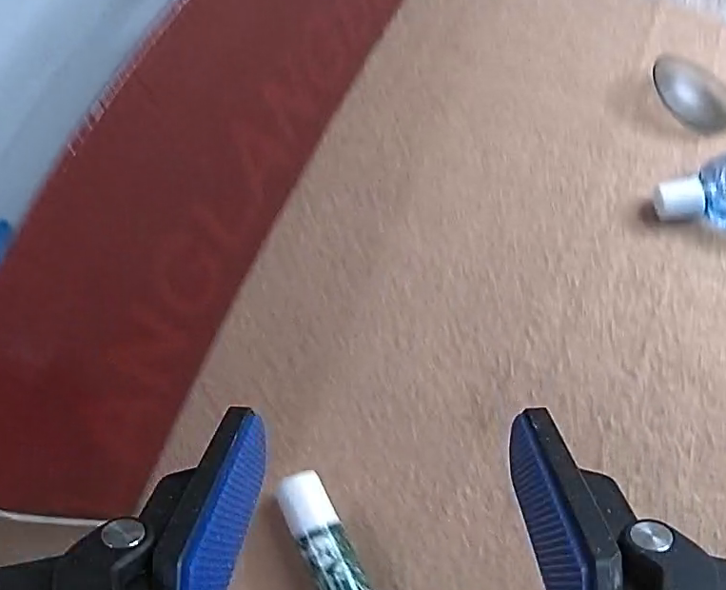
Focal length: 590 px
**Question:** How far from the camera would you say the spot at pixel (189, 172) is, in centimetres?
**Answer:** Close to 17.0 cm.

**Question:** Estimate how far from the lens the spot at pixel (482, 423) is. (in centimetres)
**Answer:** Roughly 18.5 cm.

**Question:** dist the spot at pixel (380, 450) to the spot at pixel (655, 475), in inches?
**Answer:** Best guess: 3.6 in.

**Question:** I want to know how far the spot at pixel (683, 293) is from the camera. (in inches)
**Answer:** 7.3 in from the camera.

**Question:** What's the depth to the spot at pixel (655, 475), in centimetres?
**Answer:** Its depth is about 16.6 cm.

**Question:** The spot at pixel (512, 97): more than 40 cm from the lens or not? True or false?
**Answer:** false

